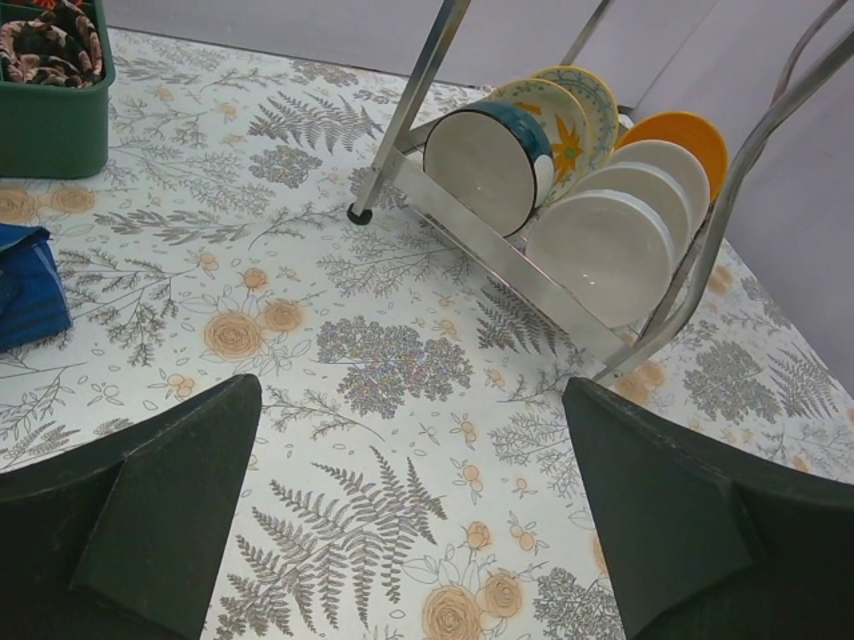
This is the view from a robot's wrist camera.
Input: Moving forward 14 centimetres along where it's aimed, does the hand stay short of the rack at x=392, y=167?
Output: Yes.
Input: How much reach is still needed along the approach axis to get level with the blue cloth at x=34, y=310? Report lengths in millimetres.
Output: 122 millimetres.
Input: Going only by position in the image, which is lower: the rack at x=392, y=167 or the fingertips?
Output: The fingertips.
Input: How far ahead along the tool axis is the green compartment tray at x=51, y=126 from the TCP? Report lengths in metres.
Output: 0.242 metres.
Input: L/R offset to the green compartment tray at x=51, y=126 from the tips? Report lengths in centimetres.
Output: 24.6 centimetres left.
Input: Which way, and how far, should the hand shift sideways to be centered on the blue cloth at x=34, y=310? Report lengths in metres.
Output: 0.229 metres left.
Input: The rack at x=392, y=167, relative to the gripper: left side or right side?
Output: Left.
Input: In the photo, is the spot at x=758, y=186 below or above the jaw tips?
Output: Above.
